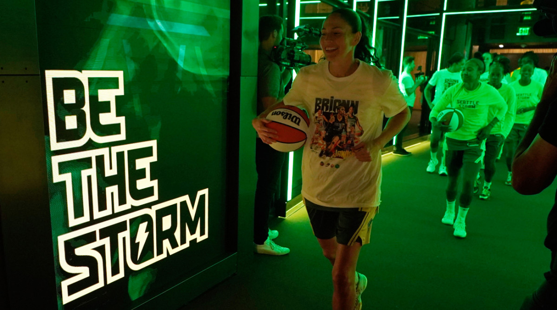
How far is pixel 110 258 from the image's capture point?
2.19 meters

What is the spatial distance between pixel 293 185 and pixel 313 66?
2.80 meters

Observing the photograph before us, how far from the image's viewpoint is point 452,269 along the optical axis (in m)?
3.32

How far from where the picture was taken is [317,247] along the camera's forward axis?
368cm

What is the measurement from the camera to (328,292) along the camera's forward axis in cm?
292

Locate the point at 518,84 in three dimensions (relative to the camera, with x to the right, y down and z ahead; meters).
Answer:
(3.47, -1.02, 6.06)

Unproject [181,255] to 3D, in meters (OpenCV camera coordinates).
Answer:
(-0.62, 0.64, 2.65)

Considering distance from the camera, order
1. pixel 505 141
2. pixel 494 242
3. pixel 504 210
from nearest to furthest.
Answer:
pixel 494 242, pixel 504 210, pixel 505 141

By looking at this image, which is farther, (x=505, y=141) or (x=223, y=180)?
(x=505, y=141)

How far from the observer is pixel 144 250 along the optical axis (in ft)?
7.82

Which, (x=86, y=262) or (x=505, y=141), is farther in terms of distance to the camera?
(x=505, y=141)

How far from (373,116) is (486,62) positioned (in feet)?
22.3

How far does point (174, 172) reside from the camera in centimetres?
248

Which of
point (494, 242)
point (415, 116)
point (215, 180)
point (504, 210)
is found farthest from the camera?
point (415, 116)

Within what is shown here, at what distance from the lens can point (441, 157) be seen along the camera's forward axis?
23.1 ft

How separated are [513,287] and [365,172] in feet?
5.97

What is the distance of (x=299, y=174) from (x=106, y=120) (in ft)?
11.1

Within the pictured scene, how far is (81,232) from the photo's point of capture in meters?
2.01

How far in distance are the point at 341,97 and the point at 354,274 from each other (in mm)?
940

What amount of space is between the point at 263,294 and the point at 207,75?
151 centimetres

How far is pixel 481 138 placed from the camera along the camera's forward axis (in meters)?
3.88

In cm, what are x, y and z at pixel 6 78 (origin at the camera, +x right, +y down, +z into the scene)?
(-103, -29, 158)

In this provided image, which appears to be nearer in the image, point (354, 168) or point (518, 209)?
point (354, 168)
